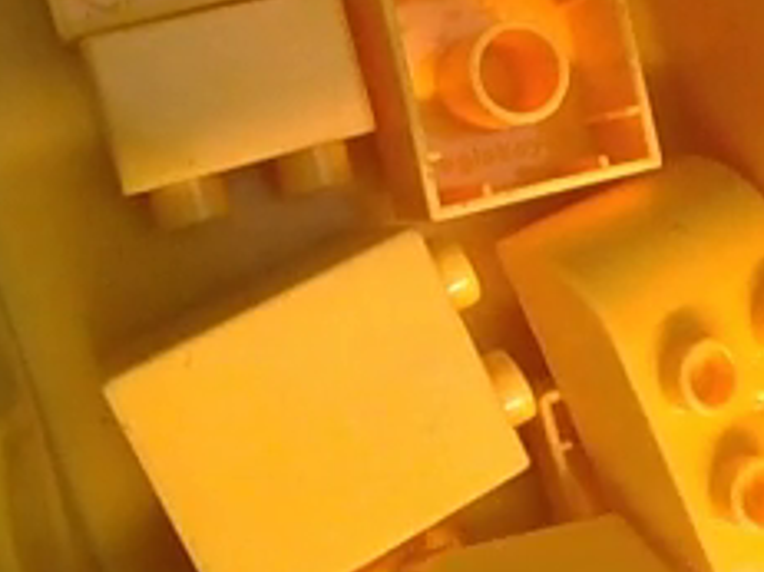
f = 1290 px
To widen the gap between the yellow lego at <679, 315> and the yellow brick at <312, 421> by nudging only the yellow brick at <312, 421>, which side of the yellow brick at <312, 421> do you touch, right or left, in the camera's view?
Right
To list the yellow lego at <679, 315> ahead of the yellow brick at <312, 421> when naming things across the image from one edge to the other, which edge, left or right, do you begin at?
Right
